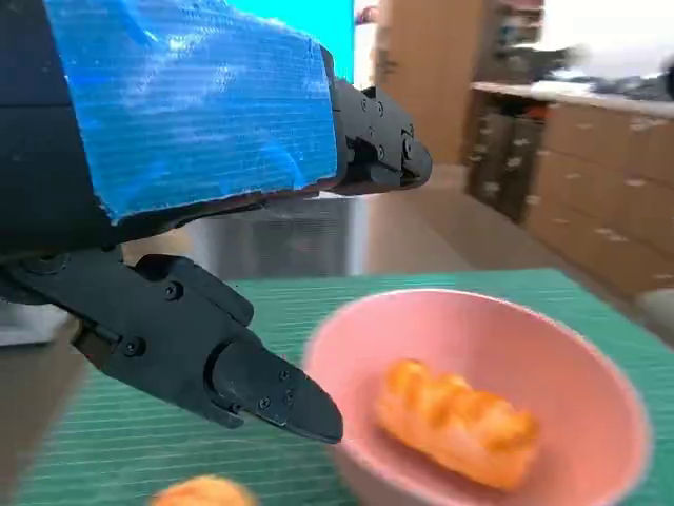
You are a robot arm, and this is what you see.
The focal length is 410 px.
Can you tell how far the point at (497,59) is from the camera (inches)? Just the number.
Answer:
127.1
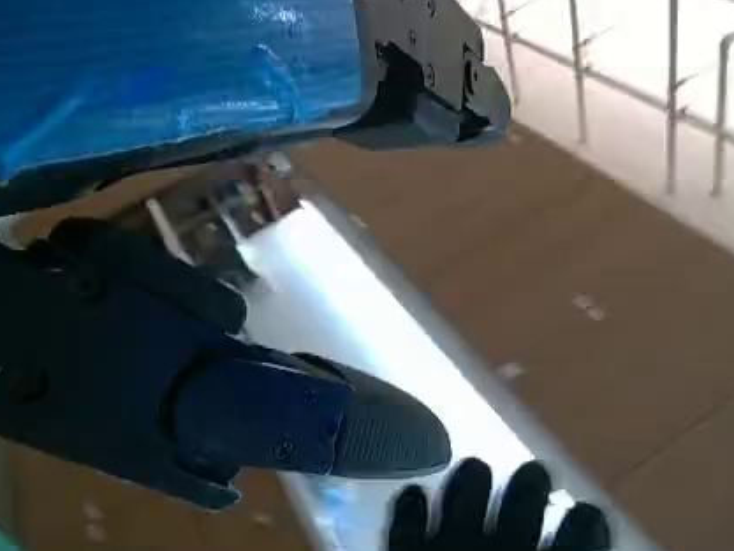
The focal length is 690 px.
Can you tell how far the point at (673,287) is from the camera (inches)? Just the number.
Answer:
87.2
